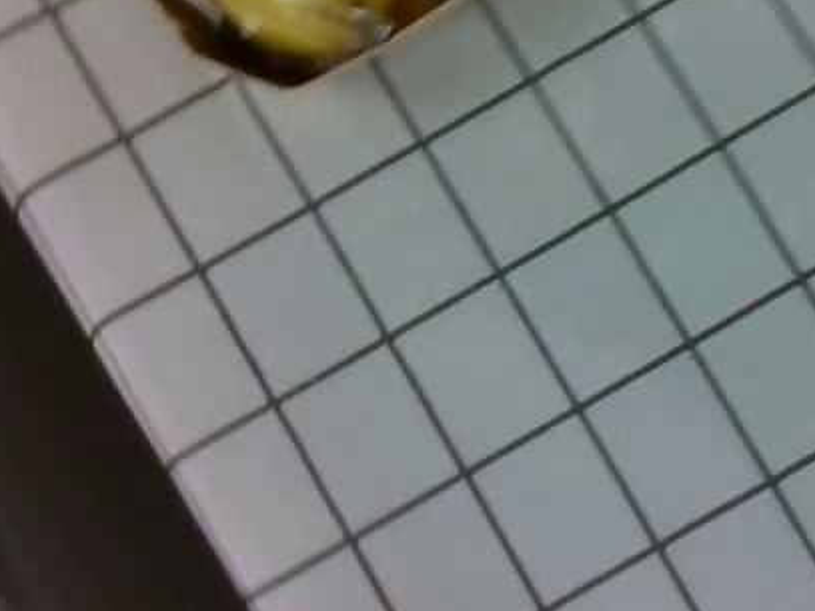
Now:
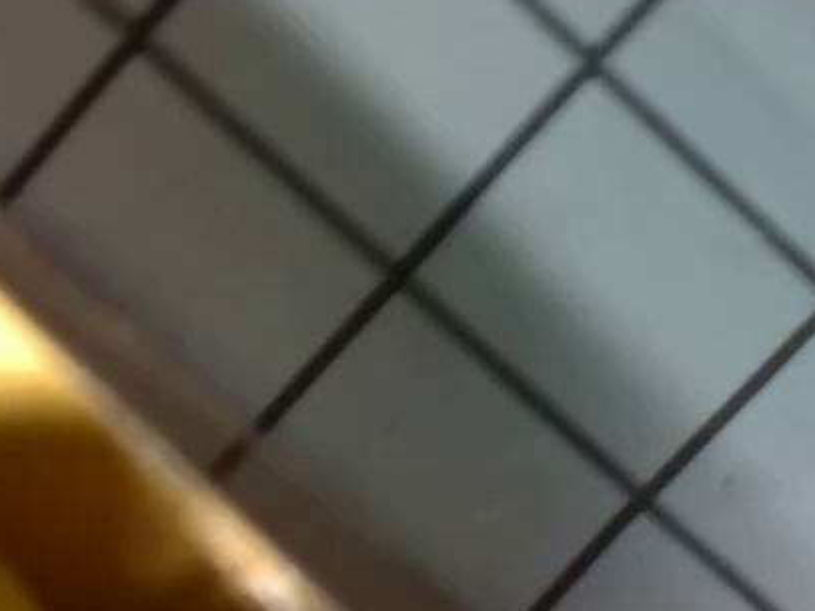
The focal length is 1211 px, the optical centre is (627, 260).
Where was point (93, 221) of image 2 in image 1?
out of view
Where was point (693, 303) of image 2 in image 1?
out of view
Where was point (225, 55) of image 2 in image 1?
out of view
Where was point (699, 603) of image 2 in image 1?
out of view
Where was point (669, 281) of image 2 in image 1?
out of view
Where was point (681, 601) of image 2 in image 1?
out of view
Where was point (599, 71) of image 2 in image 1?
out of view
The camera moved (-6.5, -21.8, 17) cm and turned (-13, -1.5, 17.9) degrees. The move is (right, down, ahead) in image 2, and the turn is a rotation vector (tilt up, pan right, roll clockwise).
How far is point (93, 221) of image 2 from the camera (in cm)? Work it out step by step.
In image 1: out of view, so can't triangulate
Depth ≈ 18.2 cm
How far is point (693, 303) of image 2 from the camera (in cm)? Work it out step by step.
In image 1: out of view, so can't triangulate
Depth ≈ 19.0 cm
